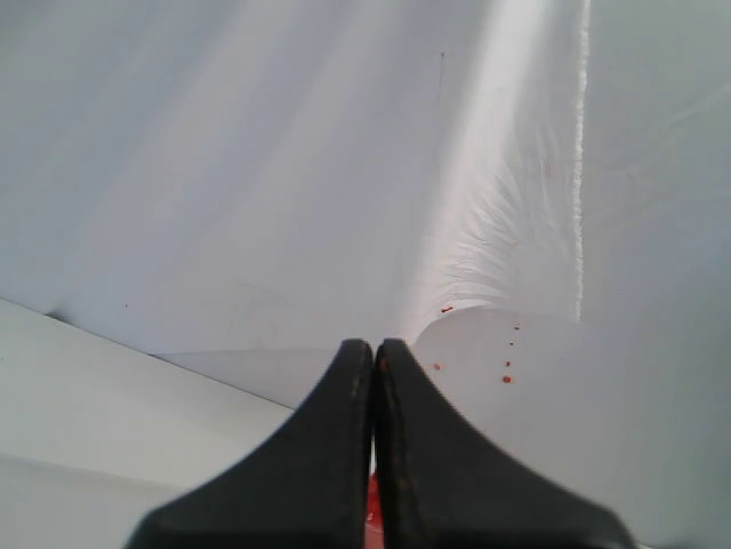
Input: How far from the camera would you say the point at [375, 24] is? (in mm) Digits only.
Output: 567
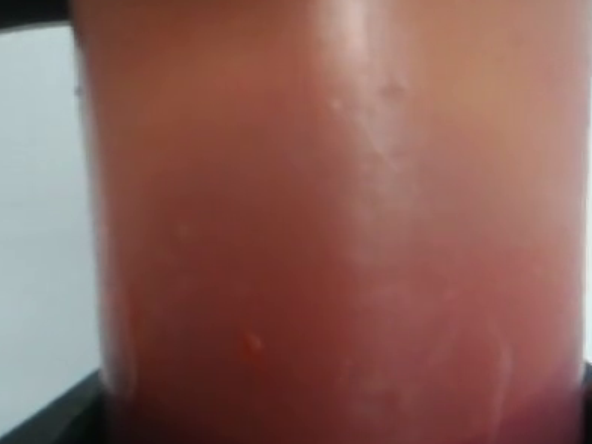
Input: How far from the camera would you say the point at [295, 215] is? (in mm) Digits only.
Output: 76
